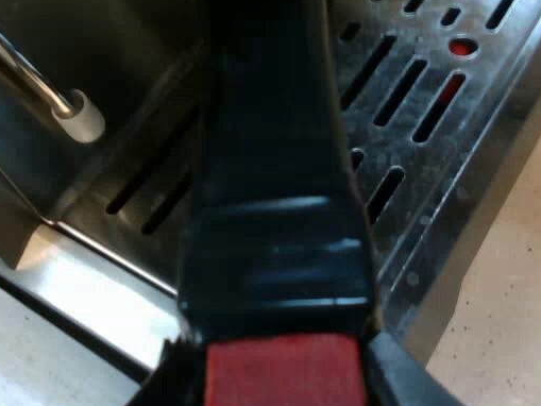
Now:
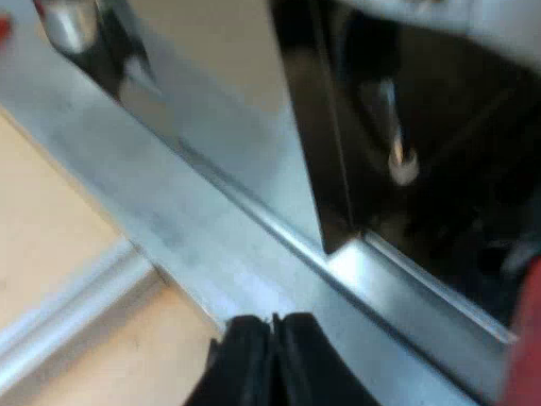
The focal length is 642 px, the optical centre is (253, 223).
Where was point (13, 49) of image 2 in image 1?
out of view
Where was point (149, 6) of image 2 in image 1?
out of view
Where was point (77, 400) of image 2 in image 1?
out of view
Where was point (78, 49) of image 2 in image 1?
out of view
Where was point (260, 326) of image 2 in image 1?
on the gripper
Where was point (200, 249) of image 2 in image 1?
out of view
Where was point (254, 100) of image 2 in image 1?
out of view
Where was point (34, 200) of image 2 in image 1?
out of view
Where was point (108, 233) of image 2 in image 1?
out of view
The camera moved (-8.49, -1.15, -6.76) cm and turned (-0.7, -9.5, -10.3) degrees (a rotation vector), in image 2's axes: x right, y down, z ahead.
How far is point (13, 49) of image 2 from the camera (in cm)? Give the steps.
Same point in image 1: out of view, so can't triangulate
Depth by eye: about 41.7 cm
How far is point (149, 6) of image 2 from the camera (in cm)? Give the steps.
Same point in image 1: out of view, so can't triangulate
Depth by eye: about 28.1 cm
